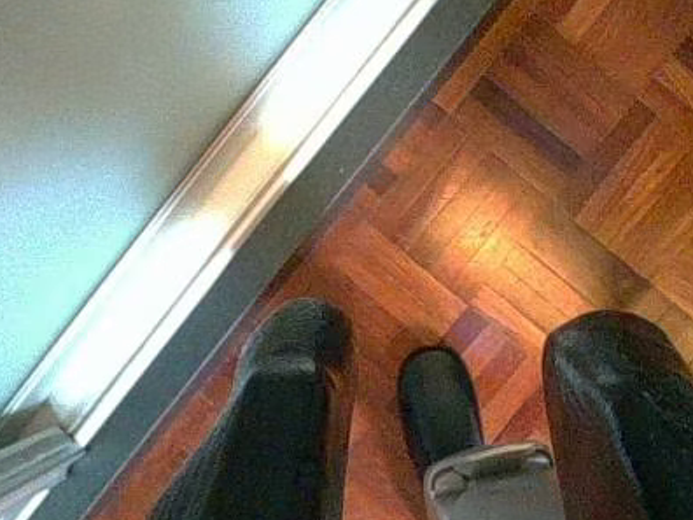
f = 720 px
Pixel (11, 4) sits 22.8cm from the camera.
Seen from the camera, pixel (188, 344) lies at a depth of 56.1cm.
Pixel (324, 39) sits 52.0cm from the camera.
